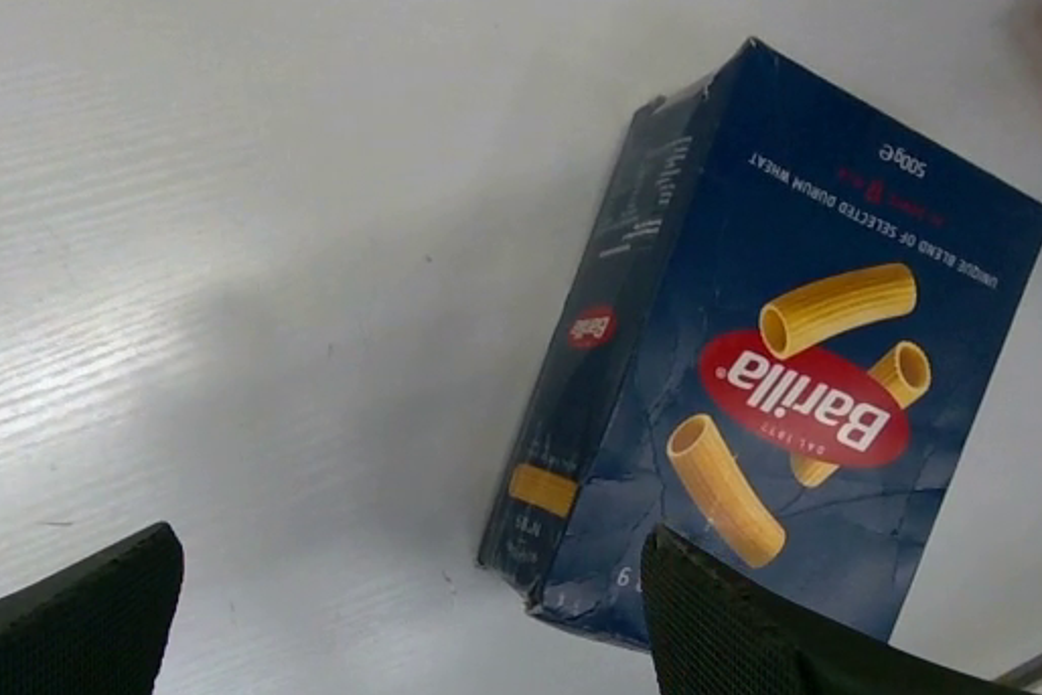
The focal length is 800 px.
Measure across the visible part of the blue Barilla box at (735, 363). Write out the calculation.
Actual span ≈ 15.3 cm
Edges: (568, 299), (961, 450)
Span in pixels = √((961 - 568)² + (450 - 299)²) = 421 px
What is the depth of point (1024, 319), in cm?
37.9
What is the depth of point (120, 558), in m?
0.12
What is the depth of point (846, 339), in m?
0.27
